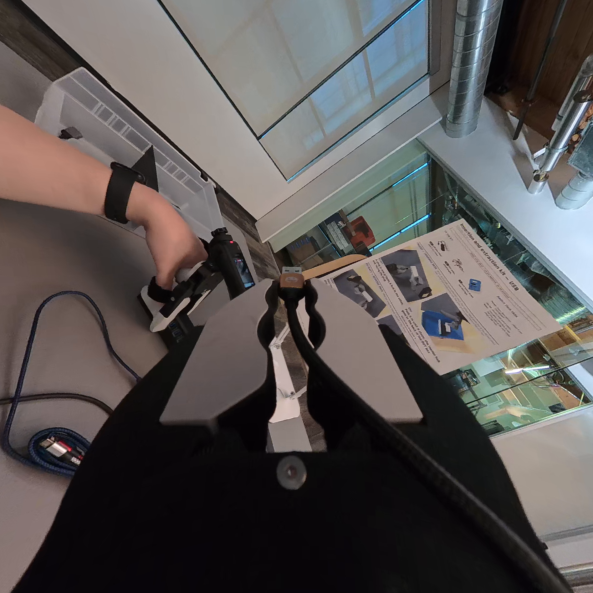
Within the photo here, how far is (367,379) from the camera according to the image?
0.243ft

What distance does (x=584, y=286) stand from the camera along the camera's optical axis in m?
2.085

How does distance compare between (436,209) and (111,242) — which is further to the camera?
(436,209)

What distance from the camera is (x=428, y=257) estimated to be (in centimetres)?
55.6

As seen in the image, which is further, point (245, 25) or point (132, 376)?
point (245, 25)

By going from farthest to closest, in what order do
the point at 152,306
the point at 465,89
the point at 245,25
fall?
the point at 465,89
the point at 245,25
the point at 152,306

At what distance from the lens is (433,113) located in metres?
3.038

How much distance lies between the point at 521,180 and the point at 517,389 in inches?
99.28

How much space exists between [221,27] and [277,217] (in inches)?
76.79

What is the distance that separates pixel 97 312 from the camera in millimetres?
319

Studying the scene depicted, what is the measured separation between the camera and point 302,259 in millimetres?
4009

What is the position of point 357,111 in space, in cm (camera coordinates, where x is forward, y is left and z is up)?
(307.5, -73.2, 224.1)

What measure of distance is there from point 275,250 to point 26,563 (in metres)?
3.941

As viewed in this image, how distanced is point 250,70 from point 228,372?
3201 mm

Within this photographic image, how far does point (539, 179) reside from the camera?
7.462 ft

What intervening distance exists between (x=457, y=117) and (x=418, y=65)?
2.547 ft

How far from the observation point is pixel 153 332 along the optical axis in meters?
0.379

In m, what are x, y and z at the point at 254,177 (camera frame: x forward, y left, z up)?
(3.245, 0.549, 1.526)

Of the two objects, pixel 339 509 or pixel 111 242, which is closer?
pixel 339 509

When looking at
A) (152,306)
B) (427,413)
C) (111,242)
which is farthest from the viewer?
(111,242)

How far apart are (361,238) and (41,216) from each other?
4292 mm

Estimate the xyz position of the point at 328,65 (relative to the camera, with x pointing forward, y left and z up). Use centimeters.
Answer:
(259.3, -32.3, 235.7)

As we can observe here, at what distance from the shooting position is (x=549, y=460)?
2822 millimetres
